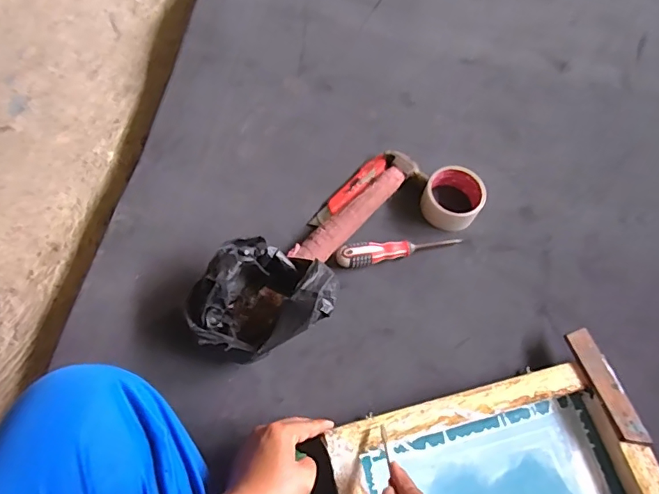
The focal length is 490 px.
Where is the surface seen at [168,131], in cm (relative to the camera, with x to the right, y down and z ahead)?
(-25.1, -18.0, 76.3)

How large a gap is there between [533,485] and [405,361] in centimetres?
20.4

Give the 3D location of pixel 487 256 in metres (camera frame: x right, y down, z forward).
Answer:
(0.232, 0.014, 0.715)

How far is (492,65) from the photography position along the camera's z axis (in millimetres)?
830

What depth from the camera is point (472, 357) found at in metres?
0.65

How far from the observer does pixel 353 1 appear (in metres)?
0.90

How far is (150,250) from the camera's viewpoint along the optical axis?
679mm

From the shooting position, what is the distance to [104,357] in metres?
0.61

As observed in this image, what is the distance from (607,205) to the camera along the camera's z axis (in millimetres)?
739

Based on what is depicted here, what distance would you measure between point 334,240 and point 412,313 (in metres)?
0.15

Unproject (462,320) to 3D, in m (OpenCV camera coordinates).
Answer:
(0.185, 0.102, 0.678)

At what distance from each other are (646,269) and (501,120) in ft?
1.01

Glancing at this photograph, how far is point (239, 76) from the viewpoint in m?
0.81

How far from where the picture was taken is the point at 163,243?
2.253 feet

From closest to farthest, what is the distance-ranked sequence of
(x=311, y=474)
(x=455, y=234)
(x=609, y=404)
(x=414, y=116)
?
(x=311, y=474)
(x=609, y=404)
(x=455, y=234)
(x=414, y=116)

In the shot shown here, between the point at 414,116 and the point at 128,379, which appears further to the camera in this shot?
the point at 414,116

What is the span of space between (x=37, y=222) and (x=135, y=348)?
0.898ft

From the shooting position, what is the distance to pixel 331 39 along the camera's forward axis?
859 millimetres

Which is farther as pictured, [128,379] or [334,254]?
[334,254]

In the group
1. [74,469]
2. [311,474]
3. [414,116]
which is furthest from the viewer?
[414,116]

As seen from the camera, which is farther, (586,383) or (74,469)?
(586,383)

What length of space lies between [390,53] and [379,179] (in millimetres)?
268

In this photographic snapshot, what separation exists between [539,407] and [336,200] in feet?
1.27
